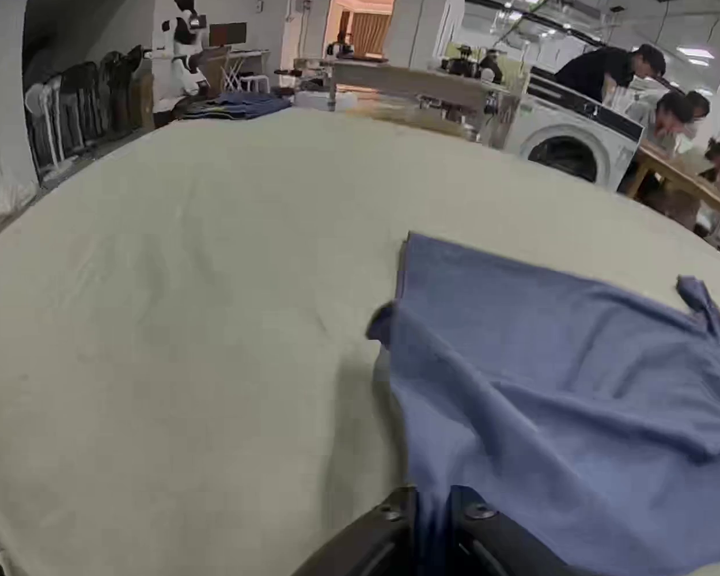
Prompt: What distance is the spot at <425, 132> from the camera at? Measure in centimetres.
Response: 90

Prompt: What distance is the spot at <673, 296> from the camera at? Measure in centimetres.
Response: 38

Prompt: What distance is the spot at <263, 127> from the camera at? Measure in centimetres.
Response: 74

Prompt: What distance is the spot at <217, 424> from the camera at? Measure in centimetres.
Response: 19

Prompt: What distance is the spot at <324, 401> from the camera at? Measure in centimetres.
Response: 21

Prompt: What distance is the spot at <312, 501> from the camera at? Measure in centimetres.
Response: 16

